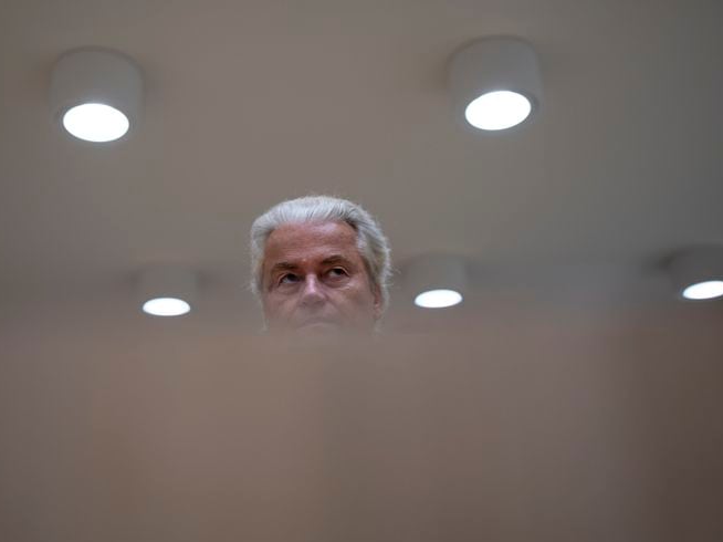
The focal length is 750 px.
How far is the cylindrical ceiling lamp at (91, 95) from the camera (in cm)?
198.7
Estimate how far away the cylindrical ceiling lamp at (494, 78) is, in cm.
198.2
